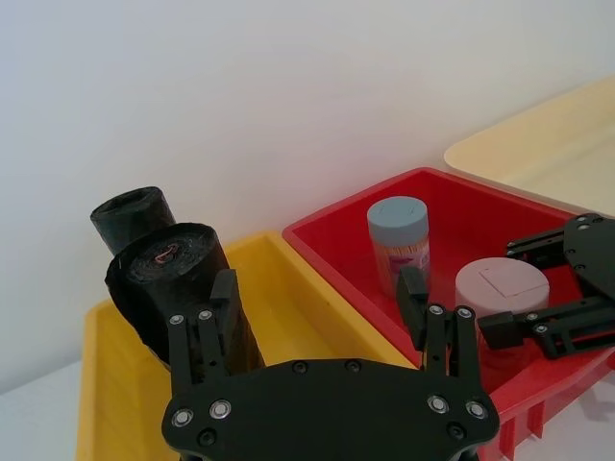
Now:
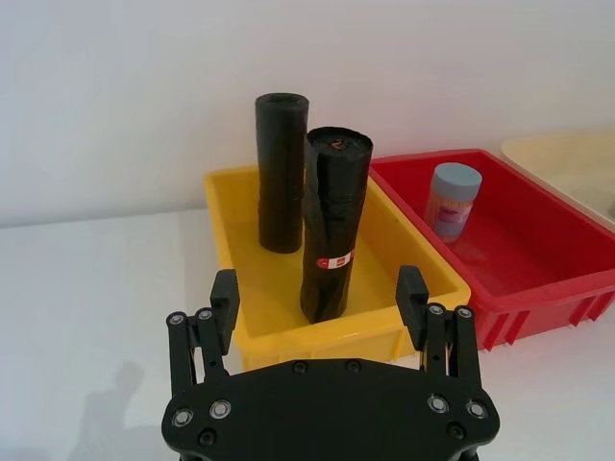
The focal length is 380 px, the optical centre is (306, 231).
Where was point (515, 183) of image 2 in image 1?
[472, 197]
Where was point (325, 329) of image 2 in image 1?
out of view
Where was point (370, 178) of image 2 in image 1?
[292, 249]
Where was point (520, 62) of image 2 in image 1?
[428, 61]
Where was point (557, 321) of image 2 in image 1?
[590, 377]
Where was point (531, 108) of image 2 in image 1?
[463, 103]
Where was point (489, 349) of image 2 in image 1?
[509, 458]
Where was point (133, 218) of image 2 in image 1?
[29, 386]
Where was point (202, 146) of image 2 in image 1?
[86, 274]
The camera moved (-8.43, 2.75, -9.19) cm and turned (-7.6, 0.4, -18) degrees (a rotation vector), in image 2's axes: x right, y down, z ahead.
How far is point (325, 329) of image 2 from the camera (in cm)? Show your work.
In image 1: out of view, so can't triangulate
Estimated depth ≈ 24.1 cm
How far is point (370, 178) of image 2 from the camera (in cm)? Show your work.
In image 1: (292, 249)
Lens distortion: small
Corrected for the turn = (292, 249) rotated by (7.6, -0.4, 18) degrees = (292, 194)
Shift in x = 292 - 370 = -78 px
Pixels from centre = 292 - 306 = -14 px
Depth = (focal length × move right - pixels from centre × move ahead) / shift = (380 × (-8.43) - (-14) × (-9.19)) / (-78) = (-3203.4 - 128.66) / (-78) = -3332.06 / (-78) = 42.7 cm
